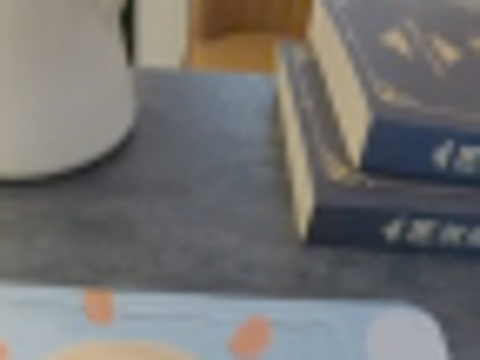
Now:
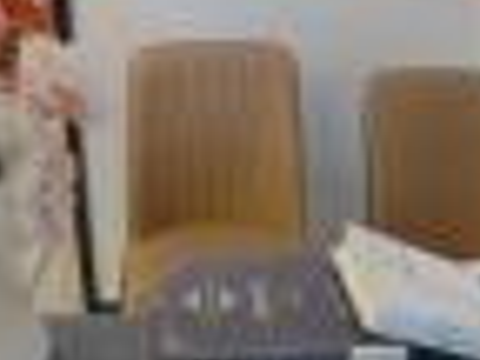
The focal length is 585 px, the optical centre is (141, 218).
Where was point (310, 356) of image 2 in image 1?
out of view
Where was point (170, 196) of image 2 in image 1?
out of view
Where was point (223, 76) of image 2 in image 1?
out of view
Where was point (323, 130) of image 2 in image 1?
out of view
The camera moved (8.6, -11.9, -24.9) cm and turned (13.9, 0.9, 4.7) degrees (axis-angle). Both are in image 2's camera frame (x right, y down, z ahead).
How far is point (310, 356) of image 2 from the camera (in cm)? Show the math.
In image 1: out of view, so can't triangulate
Depth ≈ 50.3 cm
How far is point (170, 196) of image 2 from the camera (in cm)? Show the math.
In image 1: out of view, so can't triangulate
Depth ≈ 139.0 cm
